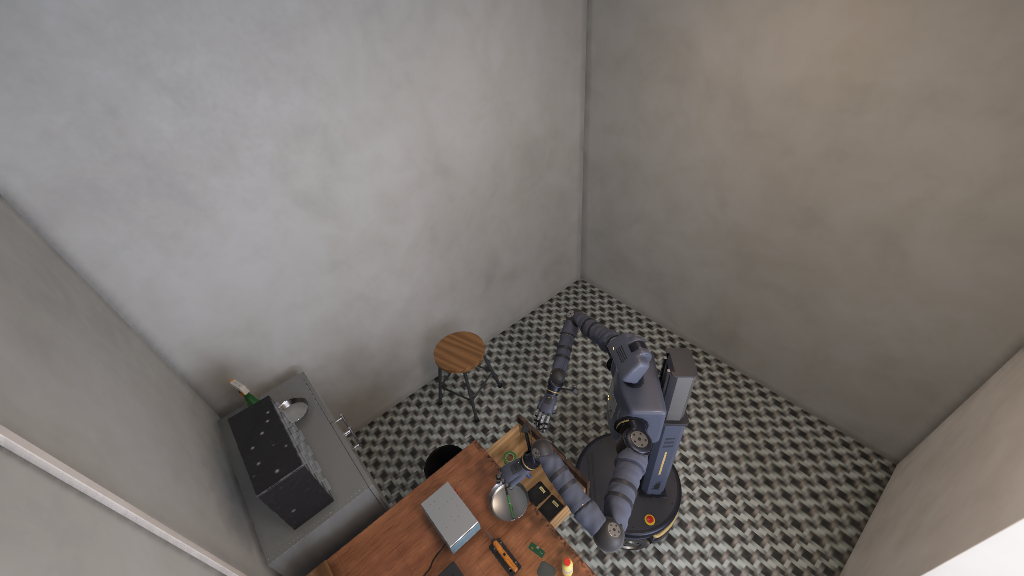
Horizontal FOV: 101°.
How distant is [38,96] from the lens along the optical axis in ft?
4.129

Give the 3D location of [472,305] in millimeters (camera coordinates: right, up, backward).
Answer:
(-279, -123, -2988)

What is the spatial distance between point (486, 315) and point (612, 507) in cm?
196.0

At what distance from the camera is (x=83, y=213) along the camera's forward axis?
1.441 meters

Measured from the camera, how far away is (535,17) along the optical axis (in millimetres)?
2250

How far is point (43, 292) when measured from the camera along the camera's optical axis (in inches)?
46.53

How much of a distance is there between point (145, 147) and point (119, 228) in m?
0.312

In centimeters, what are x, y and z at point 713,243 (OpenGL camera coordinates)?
(121.9, 26.9, -256.4)

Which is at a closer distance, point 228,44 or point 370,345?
point 228,44

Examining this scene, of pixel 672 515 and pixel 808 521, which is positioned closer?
pixel 672 515

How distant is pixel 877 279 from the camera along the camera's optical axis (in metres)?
1.983

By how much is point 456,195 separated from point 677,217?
4.546 feet

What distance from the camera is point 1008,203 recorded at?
5.052 ft

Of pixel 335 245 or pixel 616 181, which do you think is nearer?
pixel 335 245

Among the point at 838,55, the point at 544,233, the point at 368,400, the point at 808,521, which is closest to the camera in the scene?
the point at 838,55

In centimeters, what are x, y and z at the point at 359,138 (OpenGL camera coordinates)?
(-69.6, 68.3, -193.5)

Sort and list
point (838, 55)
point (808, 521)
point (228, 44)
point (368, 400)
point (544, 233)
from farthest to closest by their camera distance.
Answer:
1. point (544, 233)
2. point (368, 400)
3. point (808, 521)
4. point (838, 55)
5. point (228, 44)

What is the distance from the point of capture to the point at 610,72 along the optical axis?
8.312 ft

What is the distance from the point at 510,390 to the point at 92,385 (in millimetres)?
2176

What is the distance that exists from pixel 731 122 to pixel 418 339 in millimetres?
2185

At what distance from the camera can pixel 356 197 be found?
2055 mm

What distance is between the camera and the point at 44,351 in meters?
1.013

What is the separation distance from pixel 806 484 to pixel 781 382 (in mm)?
605
